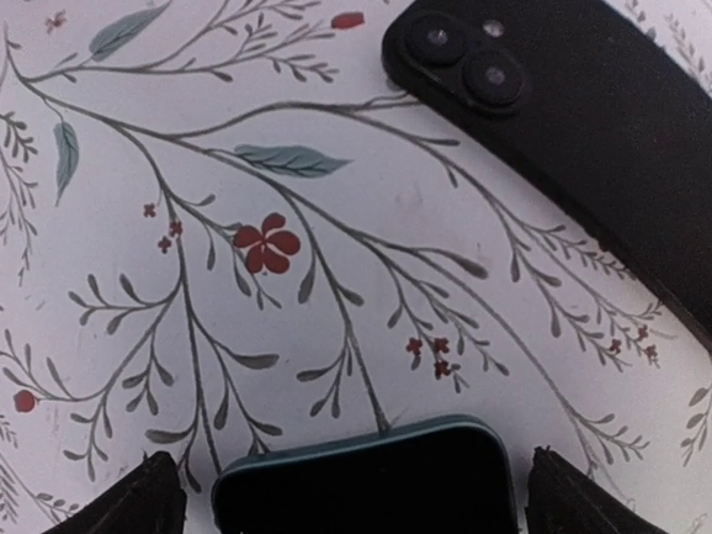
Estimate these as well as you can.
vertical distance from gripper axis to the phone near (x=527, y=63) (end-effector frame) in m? 0.095 up
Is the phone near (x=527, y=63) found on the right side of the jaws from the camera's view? Yep.
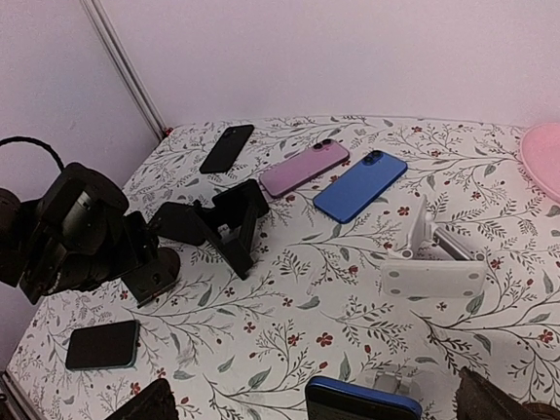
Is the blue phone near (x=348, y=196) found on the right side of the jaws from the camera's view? Yep.
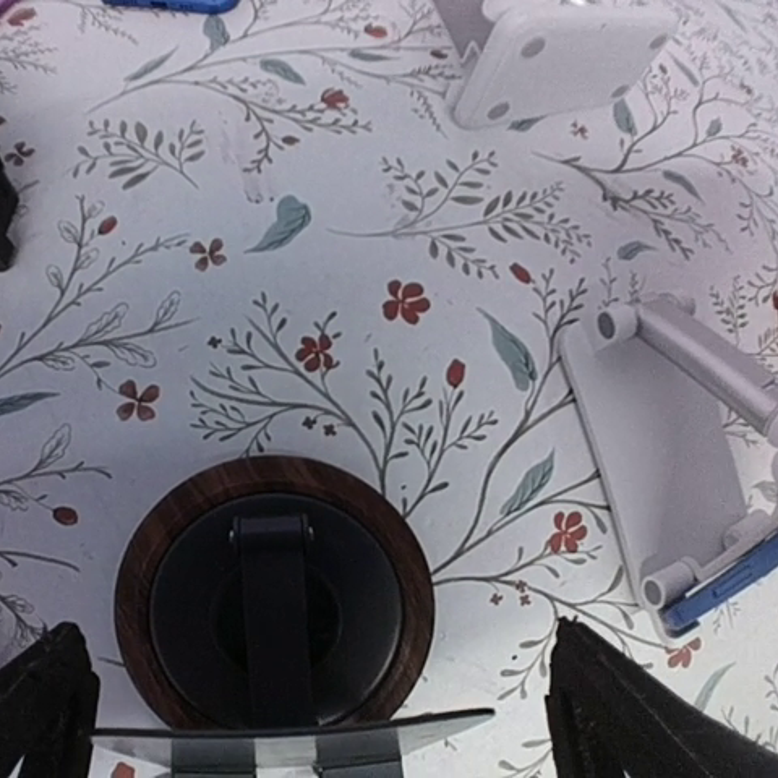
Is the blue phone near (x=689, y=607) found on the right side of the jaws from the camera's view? Yep.
